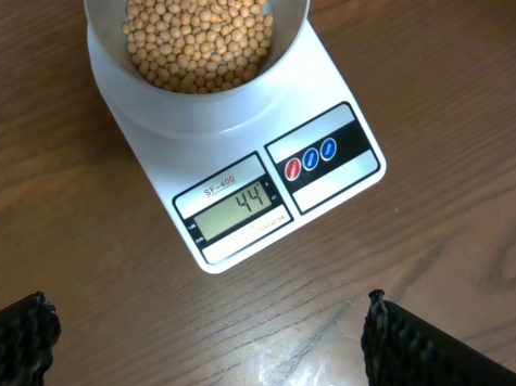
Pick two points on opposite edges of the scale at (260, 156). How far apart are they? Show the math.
Actual size ≈ 15.2 cm
Opposite edges: (138, 159), (327, 54)
Size in pixels = √((327 - 138)² + (159 - 54)²) = 216 px
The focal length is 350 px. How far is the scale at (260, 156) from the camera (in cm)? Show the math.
Depth = focal length × actual size / size in pixels = 350 × 15.2 / 216 = 24.6 cm
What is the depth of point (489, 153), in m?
0.27
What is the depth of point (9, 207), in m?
0.26
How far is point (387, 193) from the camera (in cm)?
26.4
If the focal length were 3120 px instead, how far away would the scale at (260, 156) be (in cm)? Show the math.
Depth = focal length × actual size / size in pixels = 3120 × 15.2 / 216 = 219.6 cm
